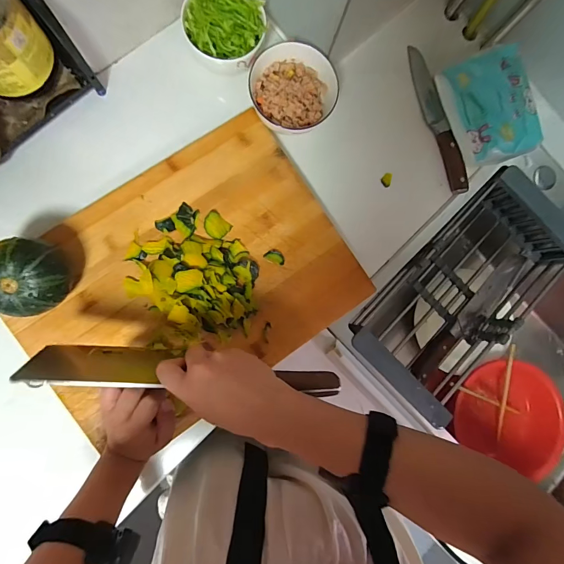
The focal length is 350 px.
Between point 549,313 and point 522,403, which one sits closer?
point 522,403

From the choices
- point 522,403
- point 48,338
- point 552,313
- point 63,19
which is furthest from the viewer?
point 552,313

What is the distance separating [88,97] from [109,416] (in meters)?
0.40

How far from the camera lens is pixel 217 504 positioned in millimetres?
385

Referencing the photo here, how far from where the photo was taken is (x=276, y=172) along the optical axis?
47.8 centimetres

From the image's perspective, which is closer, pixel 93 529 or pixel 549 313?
pixel 93 529

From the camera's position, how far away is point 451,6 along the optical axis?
530 mm

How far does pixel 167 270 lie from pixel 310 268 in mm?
190

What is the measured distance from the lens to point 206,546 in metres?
0.34

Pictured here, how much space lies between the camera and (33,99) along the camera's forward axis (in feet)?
1.48

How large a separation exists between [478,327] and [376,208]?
28.2 cm

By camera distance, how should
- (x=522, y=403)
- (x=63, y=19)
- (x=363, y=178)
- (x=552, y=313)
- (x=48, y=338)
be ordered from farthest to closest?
(x=552, y=313), (x=522, y=403), (x=363, y=178), (x=48, y=338), (x=63, y=19)

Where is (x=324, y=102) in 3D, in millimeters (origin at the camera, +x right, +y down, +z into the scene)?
(57, -244, 480)

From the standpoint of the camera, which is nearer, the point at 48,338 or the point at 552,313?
the point at 48,338

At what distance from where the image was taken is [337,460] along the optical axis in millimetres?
291

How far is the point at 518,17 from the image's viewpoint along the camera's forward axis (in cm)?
48.0

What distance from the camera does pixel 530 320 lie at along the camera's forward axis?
79.1cm

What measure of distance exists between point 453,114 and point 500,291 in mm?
313

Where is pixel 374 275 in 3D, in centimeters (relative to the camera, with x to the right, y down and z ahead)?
(13.5, -1.0, 51.4)

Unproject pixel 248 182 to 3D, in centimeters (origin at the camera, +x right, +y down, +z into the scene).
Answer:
(-4.6, -13.5, 47.5)

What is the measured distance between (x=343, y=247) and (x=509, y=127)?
0.882 ft

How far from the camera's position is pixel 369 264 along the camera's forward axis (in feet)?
1.72

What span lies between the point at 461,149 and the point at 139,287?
490 mm
